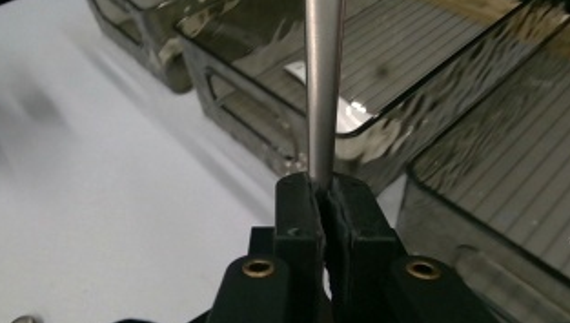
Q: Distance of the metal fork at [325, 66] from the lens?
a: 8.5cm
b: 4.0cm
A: a
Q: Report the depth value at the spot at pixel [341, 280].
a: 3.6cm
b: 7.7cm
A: b
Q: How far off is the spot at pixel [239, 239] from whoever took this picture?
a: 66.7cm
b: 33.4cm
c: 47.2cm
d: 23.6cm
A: d
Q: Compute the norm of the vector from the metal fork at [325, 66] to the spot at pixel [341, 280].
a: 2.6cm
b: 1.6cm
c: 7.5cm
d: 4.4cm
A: d
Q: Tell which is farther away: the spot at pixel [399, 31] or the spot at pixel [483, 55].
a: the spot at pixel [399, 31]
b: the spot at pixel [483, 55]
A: a
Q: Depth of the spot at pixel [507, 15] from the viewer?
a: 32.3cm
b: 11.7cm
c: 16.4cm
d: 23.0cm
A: d
